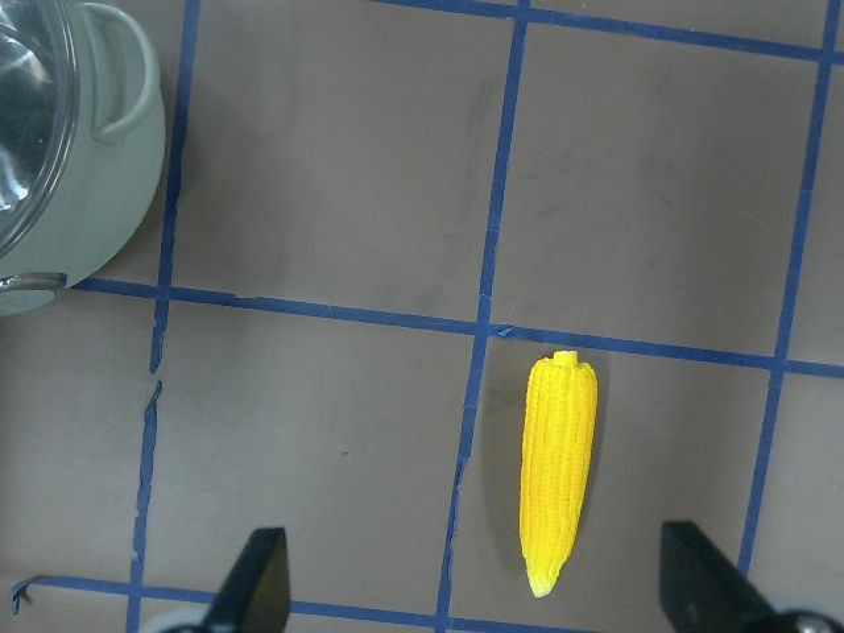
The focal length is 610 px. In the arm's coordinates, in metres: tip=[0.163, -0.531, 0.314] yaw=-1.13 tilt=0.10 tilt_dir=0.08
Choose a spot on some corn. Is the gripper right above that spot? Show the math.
Corn: pixel (561, 409)
Spot straight below the gripper: (430, 387)
Gap right in the picture ≈ 0.090 m
Gap up in the picture ≈ -0.013 m
Picture right, in the arm's axes = (cos(yaw), sin(yaw)) = (cos(-1.13), sin(-1.13)) = (0.427, -0.904)
Picture up, in the arm's axes = (-sin(yaw), cos(yaw)) = (0.904, 0.427)
Move = gap right × picture right + gap up × picture up = 0.090 × (0.427, -0.904) + (-0.013) × (0.904, 0.427) = (0.027, -0.087) m
Goal = tip + move = (0.163, -0.531) + (0.027, -0.087) = (0.190, -0.618) m
Distance to move = √(0.027² + (-0.087)²) = 0.091 m
Lined up (within 0.02 m)? 0.091 ≥ 0.02, so no
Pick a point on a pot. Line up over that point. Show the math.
Pot: pixel (81, 89)
Spot straight below the gripper: (430, 387)
Gap right in the picture ≈ -0.188 m
Gap up in the picture ≈ 0.182 m
Picture right, in the arm's axes = (cos(yaw), sin(yaw)) = (cos(-1.13), sin(-1.13)) = (0.427, -0.904)
Picture up, in the arm's axes = (-sin(yaw), cos(yaw)) = (0.904, 0.427)
Move = gap right × picture right + gap up × picture up = -0.188 × (0.427, -0.904) + 0.182 × (0.904, 0.427) = (0.084, 0.248) m
Goal = tip + move = (0.163, -0.531) + (0.084, 0.248) = (0.247, -0.283) m
Distance to move = √(0.084² + 0.248²) = 0.262 m
Lined up already (within 0.02 m)? 0.262 ≥ 0.02, so no
